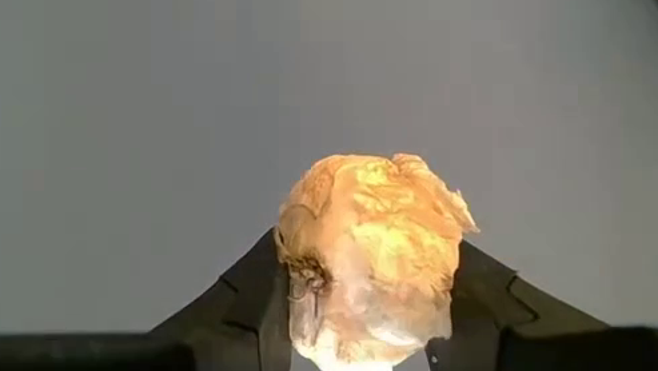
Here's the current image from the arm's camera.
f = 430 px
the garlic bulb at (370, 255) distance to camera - 7.2 cm.
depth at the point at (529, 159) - 28.8 cm.
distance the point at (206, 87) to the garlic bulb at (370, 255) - 25.9 cm.
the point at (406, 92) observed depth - 30.1 cm.
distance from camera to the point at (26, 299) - 25.5 cm.
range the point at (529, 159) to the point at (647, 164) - 7.5 cm.
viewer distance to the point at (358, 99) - 29.9 cm.
